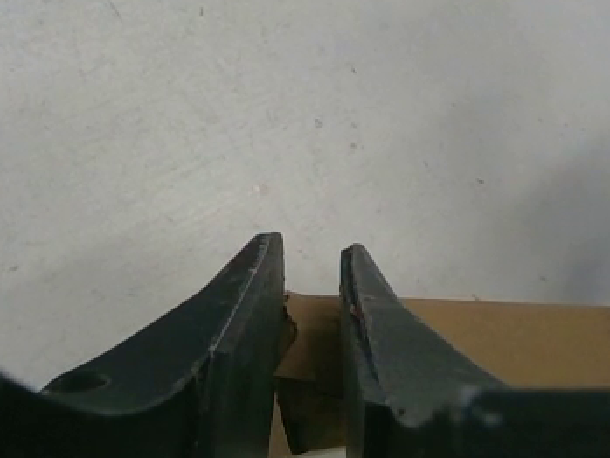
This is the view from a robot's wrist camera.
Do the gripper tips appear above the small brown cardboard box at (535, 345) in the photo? yes
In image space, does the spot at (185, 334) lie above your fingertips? no
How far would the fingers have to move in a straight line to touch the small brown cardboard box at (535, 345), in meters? 0.072
